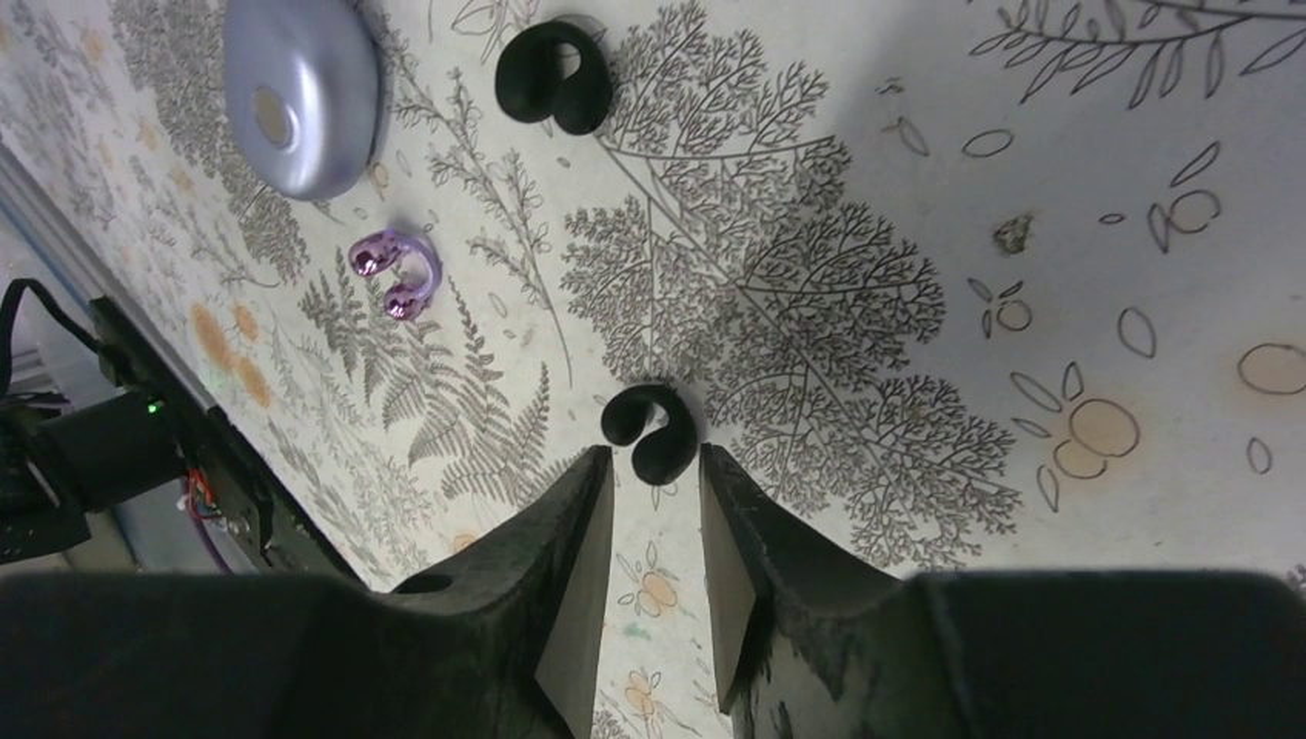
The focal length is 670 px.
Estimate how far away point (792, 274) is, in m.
0.138
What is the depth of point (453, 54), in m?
0.171
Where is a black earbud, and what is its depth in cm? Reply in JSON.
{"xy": [536, 93], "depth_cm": 14.5}
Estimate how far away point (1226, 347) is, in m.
0.100
